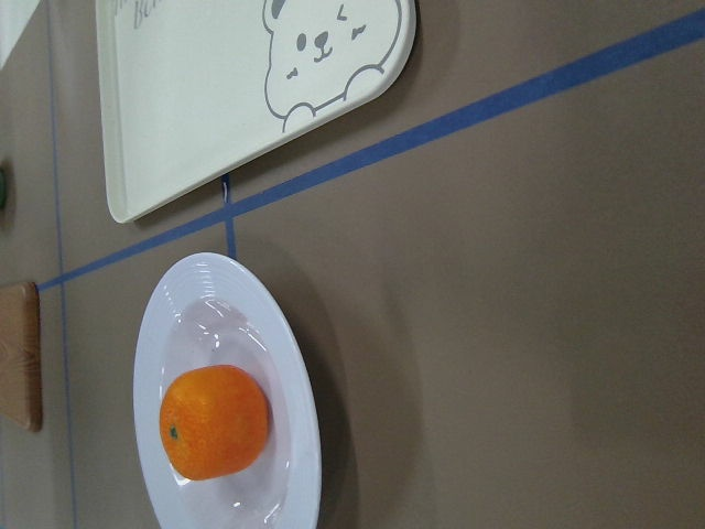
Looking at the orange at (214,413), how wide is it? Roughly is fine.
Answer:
roughly 7 cm
